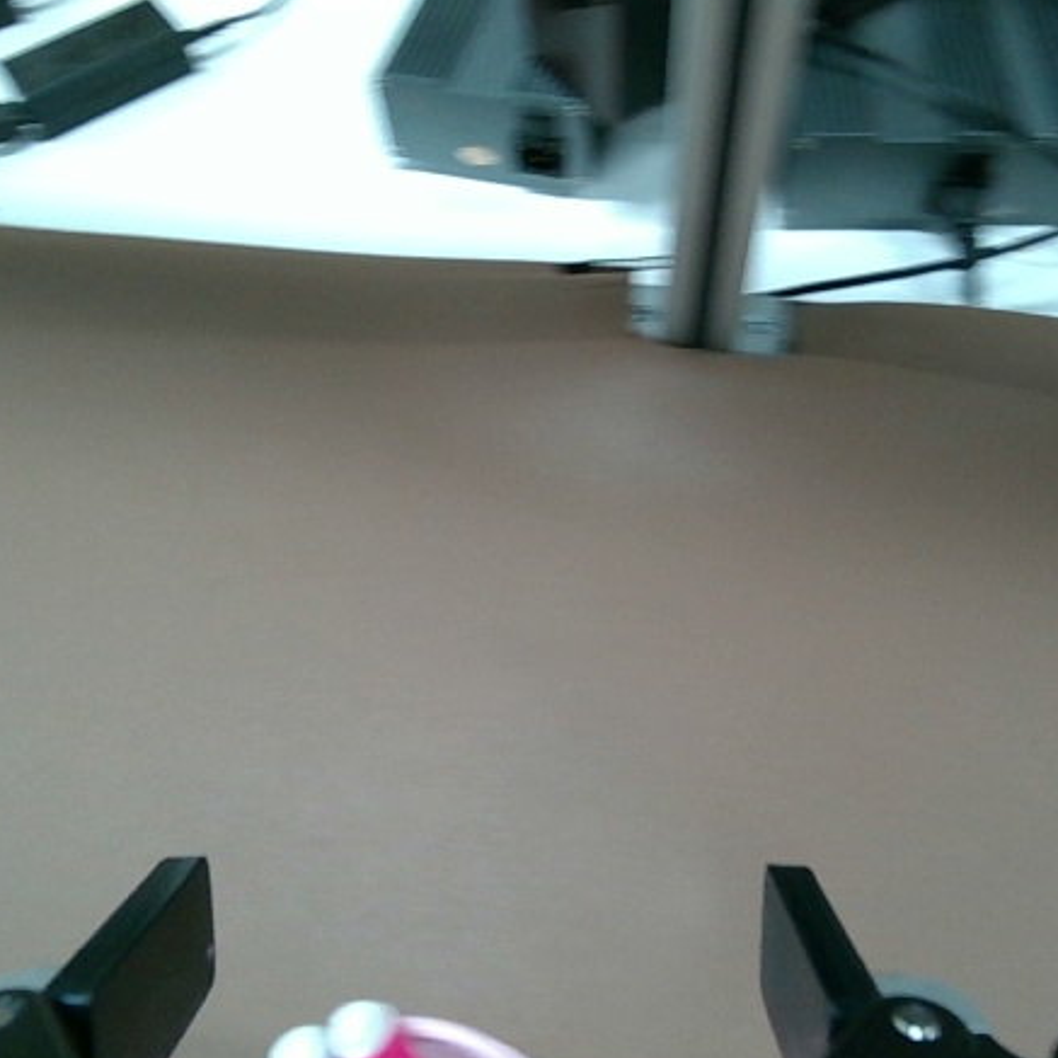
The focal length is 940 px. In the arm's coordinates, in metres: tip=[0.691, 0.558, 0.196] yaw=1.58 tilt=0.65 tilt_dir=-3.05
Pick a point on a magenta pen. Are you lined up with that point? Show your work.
Magenta pen: at (369, 1039)
Going straight down, the gripper lands at: (567, 992)
Error right in the picture ≈ -0.040 m
Error up in the picture ≈ -0.020 m
Picture right, in the arm's axes = (cos(yaw), sin(yaw)) = (cos(1.58), sin(1.58)) = (-0.009, 1.000)
Picture up, in the arm's axes = (-sin(yaw), cos(yaw)) = (-1.000, -0.009)
Move = error right · picture right + error up · picture up = -0.040 · (-0.009, 1.000) + (-0.020) · (-1.000, -0.009) = (0.020, -0.040) m
New position = tip + move = (0.691, 0.558) + (0.020, -0.040) = (0.711, 0.518) m
Length of the move = √(0.020² + (-0.040)²) = 0.045 m
Lined up (within 0.02 m)? 0.045 ≥ 0.02, so no
